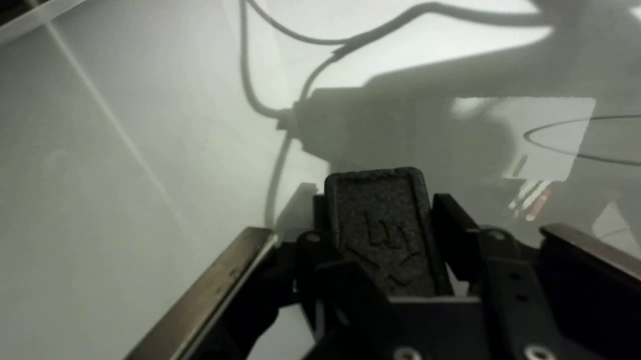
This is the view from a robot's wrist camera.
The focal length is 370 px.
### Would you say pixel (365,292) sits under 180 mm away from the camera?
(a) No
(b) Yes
(b)

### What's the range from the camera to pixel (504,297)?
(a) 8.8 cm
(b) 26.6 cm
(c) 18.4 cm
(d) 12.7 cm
(a)

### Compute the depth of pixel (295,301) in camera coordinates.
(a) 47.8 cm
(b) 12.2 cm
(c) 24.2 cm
(b)

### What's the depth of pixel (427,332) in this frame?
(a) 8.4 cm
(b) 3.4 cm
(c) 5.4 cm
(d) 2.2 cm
(a)

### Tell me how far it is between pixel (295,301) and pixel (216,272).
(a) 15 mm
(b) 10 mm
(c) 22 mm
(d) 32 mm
(d)

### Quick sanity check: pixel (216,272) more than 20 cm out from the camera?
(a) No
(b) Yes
(a)

